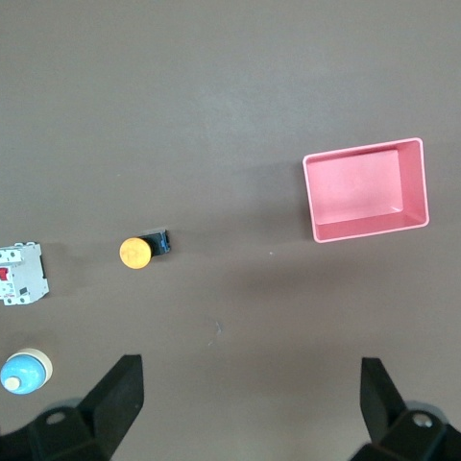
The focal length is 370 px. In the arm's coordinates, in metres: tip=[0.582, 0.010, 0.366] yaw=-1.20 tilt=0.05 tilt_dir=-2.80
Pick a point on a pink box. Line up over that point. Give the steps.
Pink box: pixel (366, 188)
Where the gripper would land: (270, 232)
Gap right in the picture: about 0.135 m
Gap up in the picture: about 0.059 m
Picture right, in the arm's axes = (cos(yaw), sin(yaw)) = (cos(-1.20), sin(-1.20)) = (0.362, -0.932)
Picture up, in the arm's axes = (-sin(yaw), cos(yaw)) = (0.932, 0.362)
Move = gap right * picture right + gap up * picture up = 0.135 * (0.362, -0.932) + 0.059 * (0.932, 0.362) = (0.104, -0.104) m
Target = tip + move = (0.582, 0.010) + (0.104, -0.104) = (0.686, -0.094) m
Length of the move = sqrt(0.104^2 + (-0.104)^2) = 0.147 m
Lined up before moving (within 0.02 m)? 0.147 >= 0.02, so no
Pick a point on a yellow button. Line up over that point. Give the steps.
Yellow button: pixel (138, 252)
Where the gripper would land: (270, 232)
Gap right in the picture: about -0.158 m
Gap up in the picture: about -0.009 m
Picture right, in the arm's axes = (cos(yaw), sin(yaw)) = (cos(-1.20), sin(-1.20)) = (0.362, -0.932)
Picture up, in the arm's axes = (-sin(yaw), cos(yaw)) = (0.932, 0.362)
Move = gap right * picture right + gap up * picture up = -0.158 * (0.362, -0.932) + (-0.009) * (0.932, 0.362) = (-0.066, 0.144) m
Target = tip + move = (0.582, 0.010) + (-0.066, 0.144) = (0.516, 0.154) m
Length of the move = sqrt((-0.066)^2 + 0.144^2) = 0.158 m
Lined up before moving (within 0.02 m)? 0.158 >= 0.02, so no
